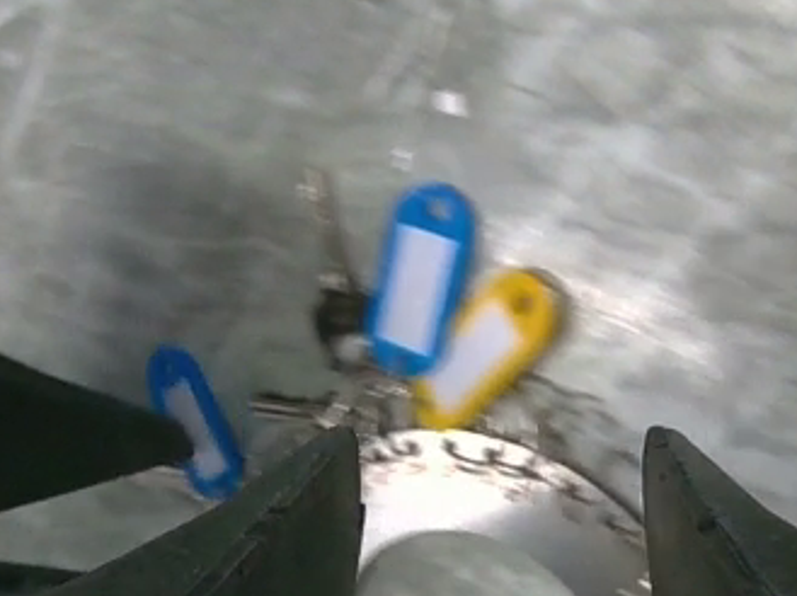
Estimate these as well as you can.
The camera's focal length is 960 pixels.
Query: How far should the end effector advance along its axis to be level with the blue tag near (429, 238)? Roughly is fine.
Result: about 0.08 m
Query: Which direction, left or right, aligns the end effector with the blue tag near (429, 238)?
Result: left
